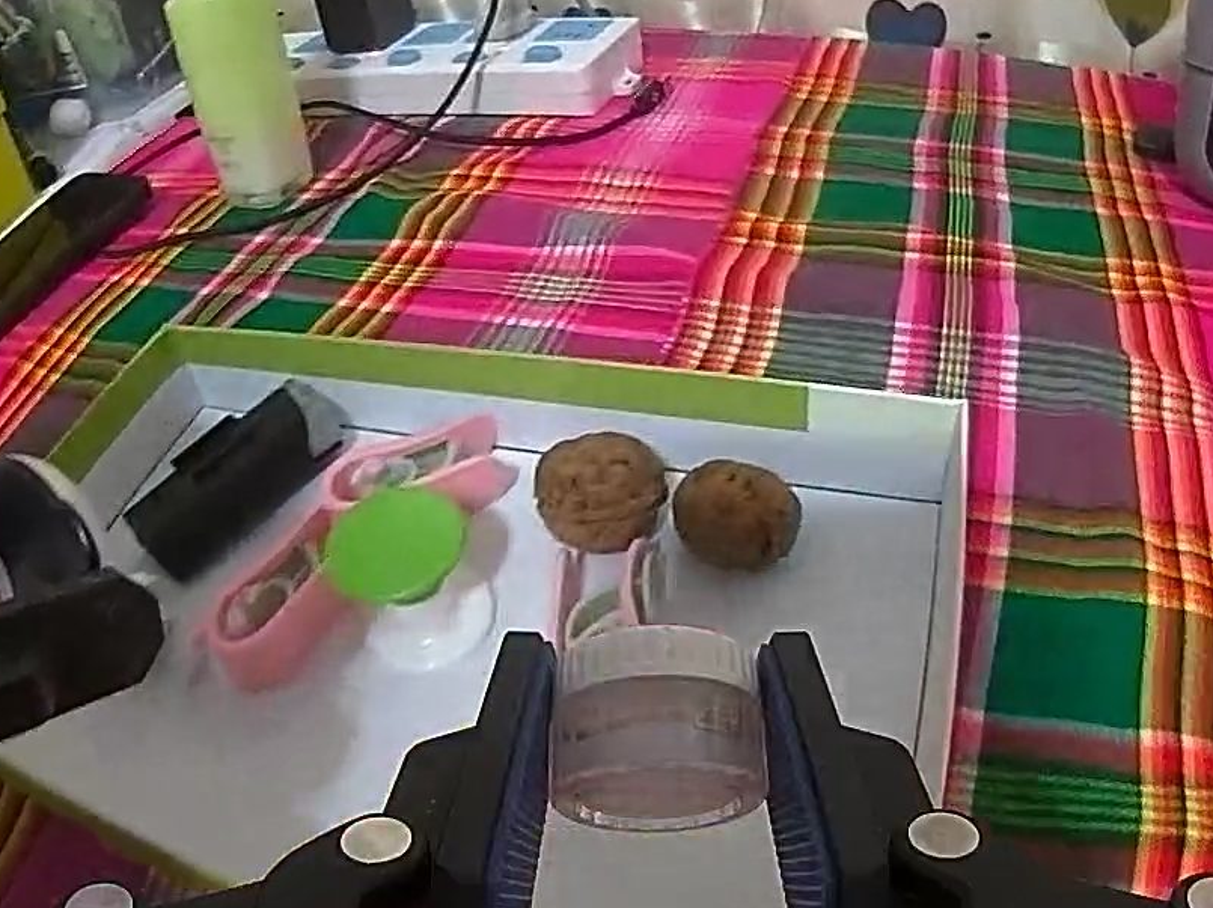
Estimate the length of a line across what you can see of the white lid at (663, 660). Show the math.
Physical span ~ 2.3 cm
Edge pixels: (561, 660), (754, 660)
Span in pixels = 754 - 561 = 193 px
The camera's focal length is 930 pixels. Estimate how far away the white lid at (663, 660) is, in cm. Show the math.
Depth = focal length * physical span / span in pixels = 930 * 2.3 / 193 = 11.1 cm
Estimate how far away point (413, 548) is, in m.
0.20
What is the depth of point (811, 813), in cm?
8.3
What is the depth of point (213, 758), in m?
0.19
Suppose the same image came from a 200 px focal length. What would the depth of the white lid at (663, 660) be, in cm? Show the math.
Depth = focal length * physical span / span in pixels = 200 * 2.3 / 193 = 2.4 cm
